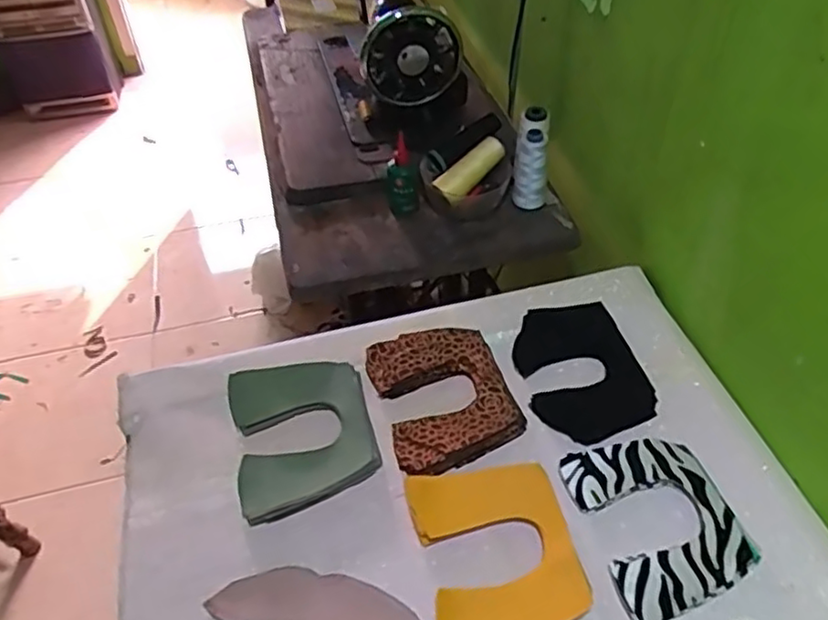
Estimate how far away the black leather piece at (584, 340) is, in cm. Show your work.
Endpoints: (544, 308), (602, 441)
Actual span ≈ 15.3 cm
Span in the image = √((602 − 544)² + (441 − 308)²) = 145 px
Focal length ≈ 680 px
Depth = focal length × actual span ÷ span in the image = 680 × 15.3 ÷ 145 = 71.8 cm
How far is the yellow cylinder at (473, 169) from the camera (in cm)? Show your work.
Endpoints: (442, 194), (503, 145)
Actual span ≈ 10.5 cm
Span in the image = √((503 − 442)² + (194 − 145)²) = 78 px
Depth = focal length × actual span ÷ span in the image = 680 × 10.5 ÷ 78 = 91.5 cm
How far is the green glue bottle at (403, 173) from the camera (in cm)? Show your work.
Endpoints: (399, 132), (405, 215)
Actual span ≈ 11.0 cm
Span in the image = √((405 − 399)² + (215 − 132)²) = 83 px
Depth = focal length × actual span ÷ span in the image = 680 × 11.0 ÷ 83 = 90.1 cm
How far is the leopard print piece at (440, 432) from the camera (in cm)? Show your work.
Endpoints: (411, 332), (458, 468)
Actual span ≈ 14.7 cm
Span in the image = √((458 − 411)² + (468 − 332)²) = 144 px
Depth = focal length × actual span ÷ span in the image = 680 × 14.7 ÷ 144 = 69.4 cm
